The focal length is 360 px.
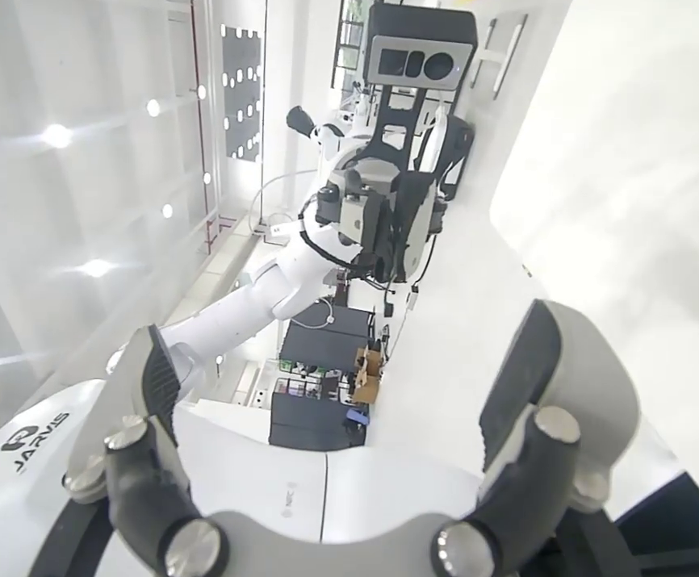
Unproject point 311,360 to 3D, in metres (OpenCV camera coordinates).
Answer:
(-0.574, 1.046, 5.182)

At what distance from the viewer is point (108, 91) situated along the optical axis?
16.531 feet

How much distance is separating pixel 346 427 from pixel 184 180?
18.140ft

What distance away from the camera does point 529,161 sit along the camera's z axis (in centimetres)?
60.9

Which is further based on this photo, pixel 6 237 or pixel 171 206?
pixel 171 206

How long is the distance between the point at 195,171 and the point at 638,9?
7.952 m

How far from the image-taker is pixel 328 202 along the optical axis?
237 millimetres

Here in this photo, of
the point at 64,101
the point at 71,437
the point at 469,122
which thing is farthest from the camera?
the point at 64,101

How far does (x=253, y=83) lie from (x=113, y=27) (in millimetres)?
2665

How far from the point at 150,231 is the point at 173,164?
136.9 cm

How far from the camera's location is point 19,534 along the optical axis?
1.018 feet

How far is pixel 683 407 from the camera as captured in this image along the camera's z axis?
29.4cm

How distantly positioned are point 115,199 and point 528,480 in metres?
6.626

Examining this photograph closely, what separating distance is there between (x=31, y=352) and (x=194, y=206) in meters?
3.920

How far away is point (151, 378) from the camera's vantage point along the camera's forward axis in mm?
97

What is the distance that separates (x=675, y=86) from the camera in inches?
14.19

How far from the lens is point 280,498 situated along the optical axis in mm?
392

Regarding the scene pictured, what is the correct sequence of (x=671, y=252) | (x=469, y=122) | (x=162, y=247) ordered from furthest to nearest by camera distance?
(x=162, y=247) > (x=469, y=122) > (x=671, y=252)

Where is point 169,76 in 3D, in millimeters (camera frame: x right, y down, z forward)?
(-3114, -3630, 6127)

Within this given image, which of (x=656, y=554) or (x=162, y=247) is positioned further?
(x=162, y=247)

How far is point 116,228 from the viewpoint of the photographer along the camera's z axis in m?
5.497

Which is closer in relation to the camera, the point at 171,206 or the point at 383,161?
the point at 383,161

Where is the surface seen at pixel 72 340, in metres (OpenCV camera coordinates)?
(-4.046, 0.768, 5.030)
